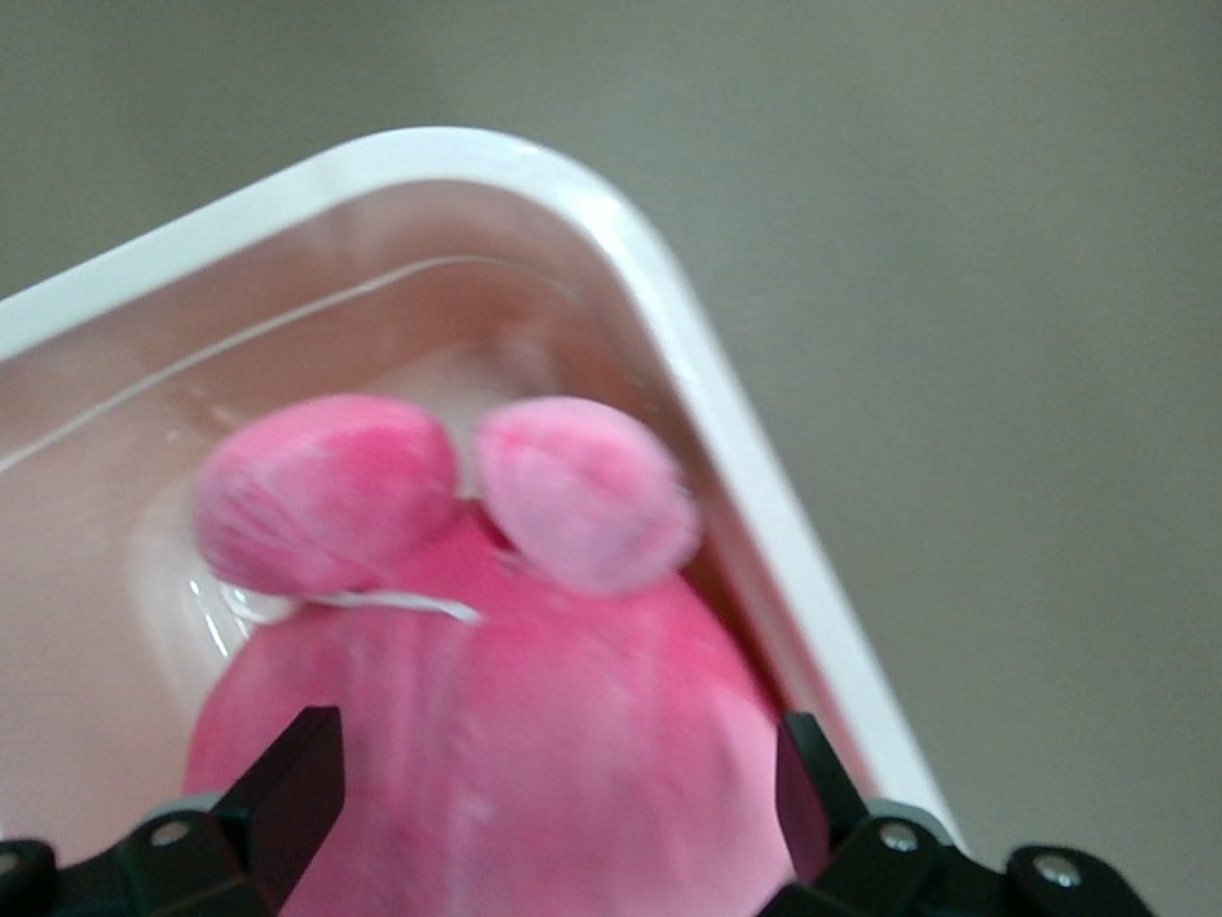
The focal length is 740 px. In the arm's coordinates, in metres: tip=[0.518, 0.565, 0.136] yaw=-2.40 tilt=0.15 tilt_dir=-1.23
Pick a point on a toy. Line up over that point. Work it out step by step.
Toy: pixel (518, 707)
Where the gripper would land: (567, 711)
Offset right in the picture ≈ -0.011 m
Offset up in the picture ≈ 0.001 m
Picture right, in the arm's axes = (cos(yaw), sin(yaw)) = (cos(-2.40), sin(-2.40)) = (-0.737, -0.675)
Picture up, in the arm's axes = (-sin(yaw), cos(yaw)) = (0.675, -0.737)
Move = offset right × picture right + offset up × picture up = -0.011 × (-0.737, -0.675) + 0.001 × (0.675, -0.737) = (0.009, 0.007) m
New position = tip + move = (0.518, 0.565) + (0.009, 0.007) = (0.527, 0.572) m
Distance to move = √(0.009² + 0.007²) = 0.011 m
Lined up before moving (within 0.02 m)? 0.011 < 0.02, so yes
